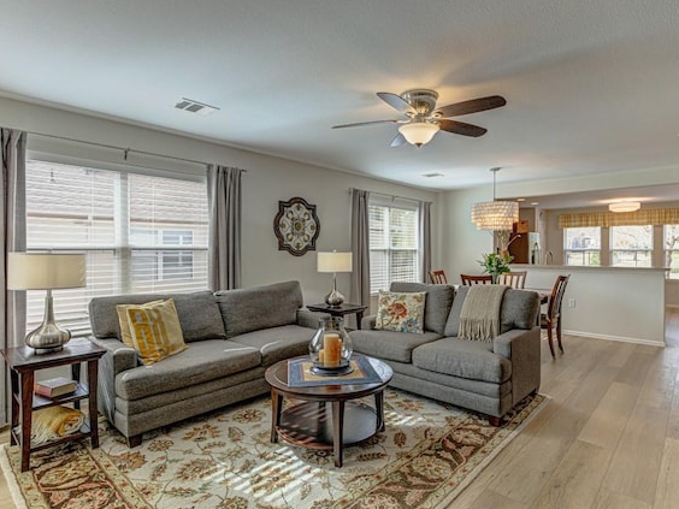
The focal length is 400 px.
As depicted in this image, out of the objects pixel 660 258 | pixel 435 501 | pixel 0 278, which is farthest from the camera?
pixel 660 258

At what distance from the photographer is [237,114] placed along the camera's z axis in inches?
139

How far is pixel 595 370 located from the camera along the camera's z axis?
4294 mm

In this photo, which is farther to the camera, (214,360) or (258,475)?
(214,360)

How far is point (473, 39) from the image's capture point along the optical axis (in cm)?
218

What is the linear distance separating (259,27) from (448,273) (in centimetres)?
635

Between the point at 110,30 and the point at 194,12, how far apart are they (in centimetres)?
54

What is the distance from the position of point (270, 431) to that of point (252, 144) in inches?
119

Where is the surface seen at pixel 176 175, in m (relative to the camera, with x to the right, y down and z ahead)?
(-1.66, -0.81, 4.16)

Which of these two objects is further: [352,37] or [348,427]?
[348,427]

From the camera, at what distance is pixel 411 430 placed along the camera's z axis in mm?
2896

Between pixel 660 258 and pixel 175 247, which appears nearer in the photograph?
pixel 175 247

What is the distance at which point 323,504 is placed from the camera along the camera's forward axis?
208 cm

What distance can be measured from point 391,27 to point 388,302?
2.62 meters

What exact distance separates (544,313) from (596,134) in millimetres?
2276

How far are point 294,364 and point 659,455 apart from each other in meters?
2.45

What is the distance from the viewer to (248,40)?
7.42ft

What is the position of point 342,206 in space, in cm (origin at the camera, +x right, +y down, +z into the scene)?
(5, -70, 587)

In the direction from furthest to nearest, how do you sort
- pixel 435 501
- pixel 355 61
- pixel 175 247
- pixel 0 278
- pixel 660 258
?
pixel 660 258 > pixel 175 247 > pixel 0 278 > pixel 355 61 > pixel 435 501

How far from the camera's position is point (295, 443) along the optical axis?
2.50 meters

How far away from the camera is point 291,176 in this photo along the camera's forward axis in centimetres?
520

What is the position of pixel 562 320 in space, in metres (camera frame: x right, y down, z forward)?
(3.47, 1.03, 6.19)

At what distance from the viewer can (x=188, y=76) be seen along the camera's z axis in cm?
276
